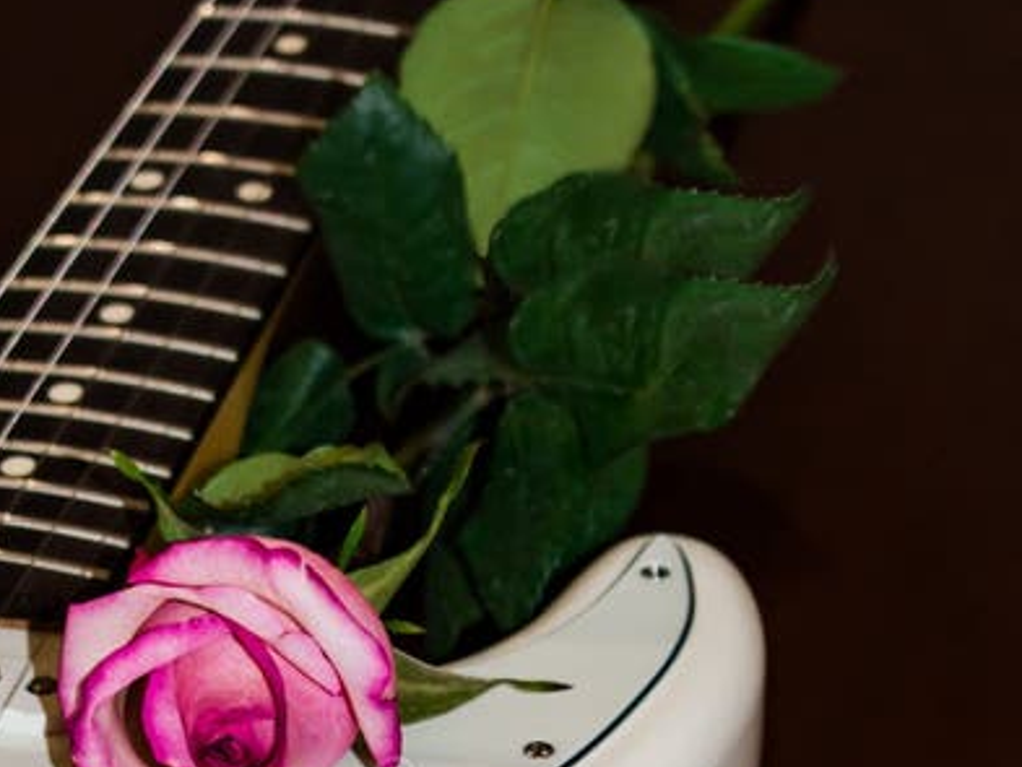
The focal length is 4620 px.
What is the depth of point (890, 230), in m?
1.118
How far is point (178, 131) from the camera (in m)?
1.065
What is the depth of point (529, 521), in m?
0.933
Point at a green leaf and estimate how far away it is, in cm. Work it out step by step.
Pixel: (654, 349)
Edges: (521, 365), (802, 323)
Apparent size = √((802 − 521)² + (365 − 323)²) = 284 px
Real size ≈ 5.7 cm
Depth = focal length × real size ÷ apparent size = 4620 × 5.7 ÷ 284 = 92.7 cm
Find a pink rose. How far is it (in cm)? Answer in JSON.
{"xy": [222, 692], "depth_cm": 82.9}
